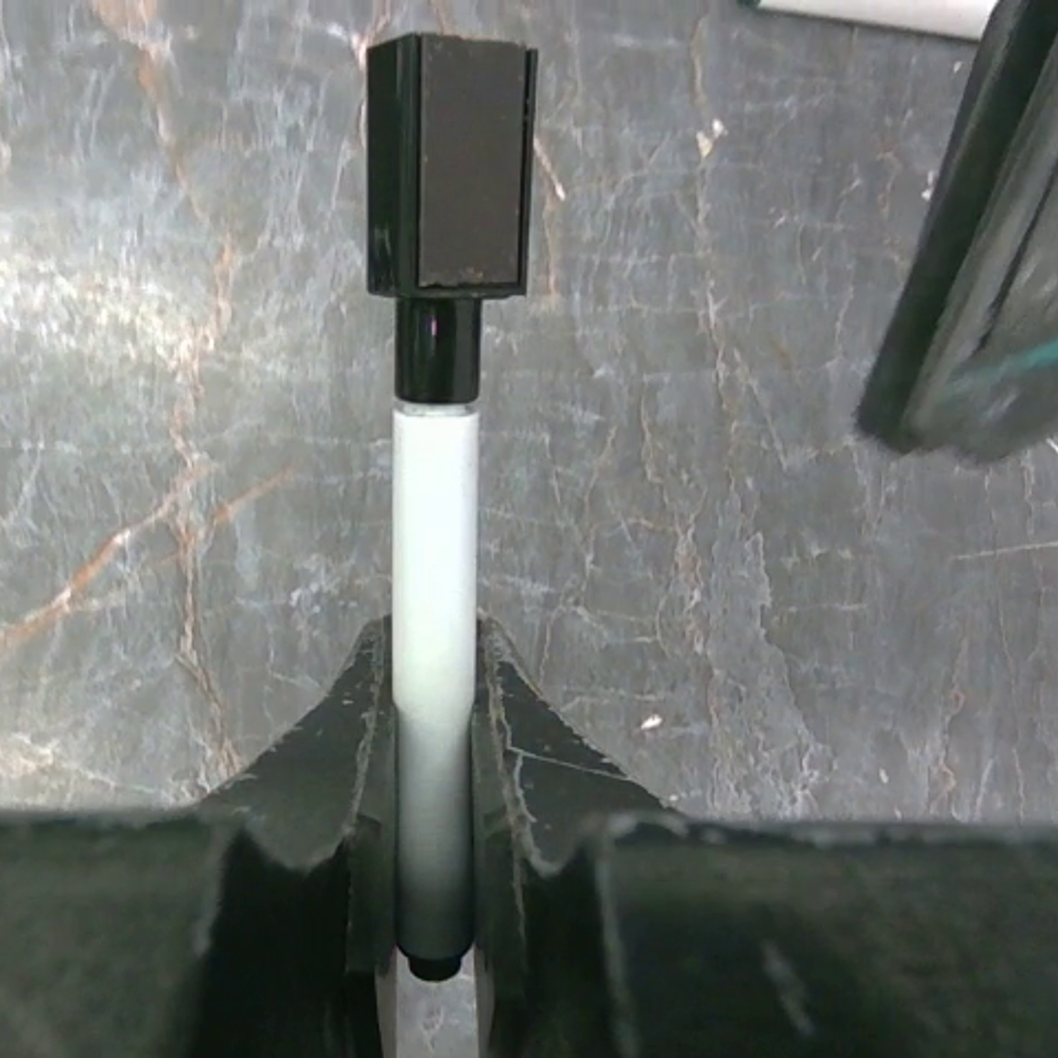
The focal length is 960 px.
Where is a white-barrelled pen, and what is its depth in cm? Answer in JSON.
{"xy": [433, 552], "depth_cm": 10.1}
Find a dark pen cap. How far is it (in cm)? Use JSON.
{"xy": [450, 166], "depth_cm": 8.8}
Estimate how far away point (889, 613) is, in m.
0.27
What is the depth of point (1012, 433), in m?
0.12
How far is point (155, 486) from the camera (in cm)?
21.5
